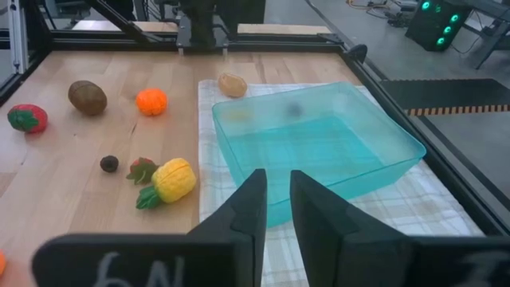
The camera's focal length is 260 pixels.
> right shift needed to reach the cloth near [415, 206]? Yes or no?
Yes
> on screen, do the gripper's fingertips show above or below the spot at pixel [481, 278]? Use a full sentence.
The gripper's fingertips appear above the spot at pixel [481, 278] in the camera image.
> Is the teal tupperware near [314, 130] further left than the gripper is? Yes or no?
No
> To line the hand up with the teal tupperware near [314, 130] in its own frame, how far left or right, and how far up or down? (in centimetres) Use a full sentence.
To center the teal tupperware near [314, 130] on the tool axis, the gripper moves 9.7cm to the right and 9.0cm down.
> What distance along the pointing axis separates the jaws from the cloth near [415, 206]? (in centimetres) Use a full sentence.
Measured along the approach axis, the fingertips are short of the cloth near [415, 206] by 20.9cm.
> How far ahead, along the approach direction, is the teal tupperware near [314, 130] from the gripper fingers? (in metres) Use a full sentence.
Projected onto the approach axis, the distance from the fingertips to the teal tupperware near [314, 130] comes to 0.345m.
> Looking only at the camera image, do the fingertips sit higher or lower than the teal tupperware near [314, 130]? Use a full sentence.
The fingertips are lower in the camera image.
